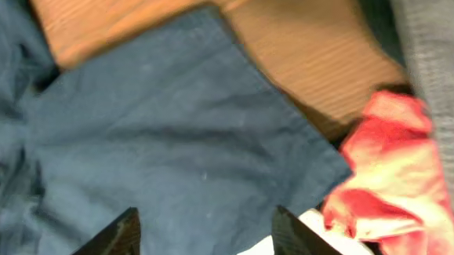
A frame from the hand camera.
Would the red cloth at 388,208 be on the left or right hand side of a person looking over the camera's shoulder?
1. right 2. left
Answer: 1
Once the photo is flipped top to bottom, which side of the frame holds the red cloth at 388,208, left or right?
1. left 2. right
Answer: 2
